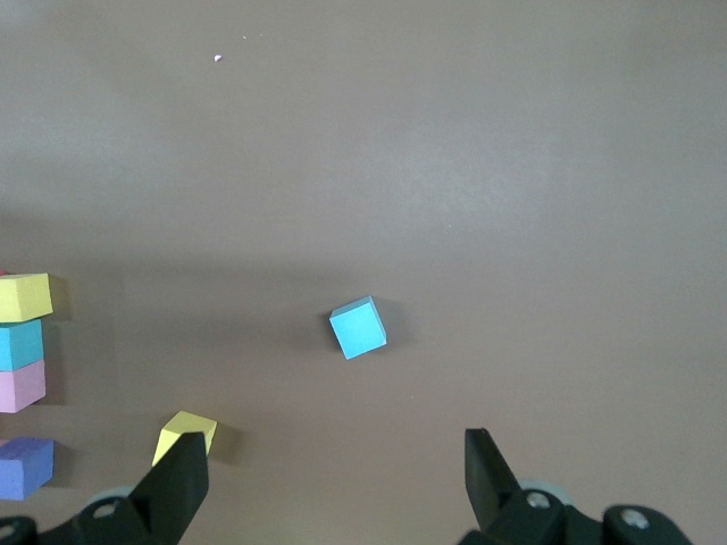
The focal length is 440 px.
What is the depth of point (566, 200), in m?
0.616
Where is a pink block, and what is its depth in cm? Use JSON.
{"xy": [24, 385], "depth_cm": 62.2}
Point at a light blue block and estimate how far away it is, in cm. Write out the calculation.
Location: (357, 324)
Opposite edges: (348, 303), (367, 351)
Span in the image = sqrt((367 - 348)^2 + (351 - 303)^2) = 52 px
True span ≈ 6.9 cm
Depth = focal length * true span / span in the image = 440 * 6.9 / 52 = 58.4 cm
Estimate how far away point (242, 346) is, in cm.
65.2
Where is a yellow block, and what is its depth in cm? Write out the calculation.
Location: (24, 292)
Opposite edges: (26, 275), (26, 320)
Span in the image = 320 - 275 = 45 px
True span ≈ 6.3 cm
Depth = focal length * true span / span in the image = 440 * 6.3 / 45 = 61.6 cm
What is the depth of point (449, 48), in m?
0.594
